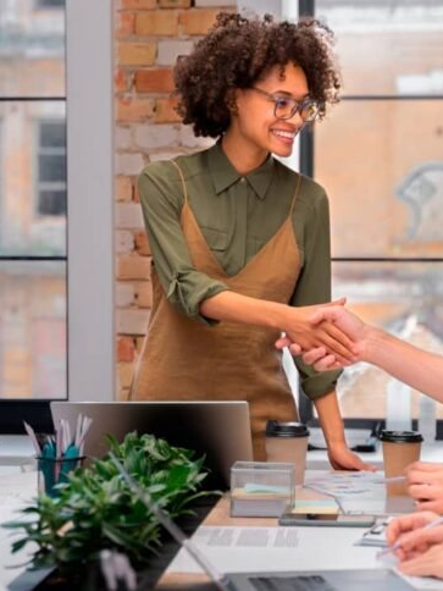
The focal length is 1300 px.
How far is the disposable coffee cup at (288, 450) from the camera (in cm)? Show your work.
Opposite edges: (298, 421), (298, 485)
Real span ≈ 11.8 cm
Span in the image = 485 - 421 = 64 px
Distance from the camera = focal length · real span / span in the image = 1300 · 11.8 / 64 = 239.7 cm
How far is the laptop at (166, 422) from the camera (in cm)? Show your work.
Opposite edges: (56, 428), (251, 428)
Real span ≈ 34.8 cm
Span in the image = 251 - 56 = 195 px
Distance from the camera = focal length · real span / span in the image = 1300 · 34.8 / 195 = 232.0 cm
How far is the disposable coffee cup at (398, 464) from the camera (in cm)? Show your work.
Opposite edges: (400, 430), (400, 496)
Real span ≈ 11.9 cm
Span in the image = 496 - 430 = 66 px
Distance from the camera = focal length · real span / span in the image = 1300 · 11.9 / 66 = 234.4 cm
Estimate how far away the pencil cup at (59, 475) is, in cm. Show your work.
Opposite edges: (36, 460), (82, 460)
Real span ≈ 7.7 cm
Span in the image = 82 - 36 = 46 px
Distance from the camera = focal length · real span / span in the image = 1300 · 7.7 / 46 = 217.6 cm
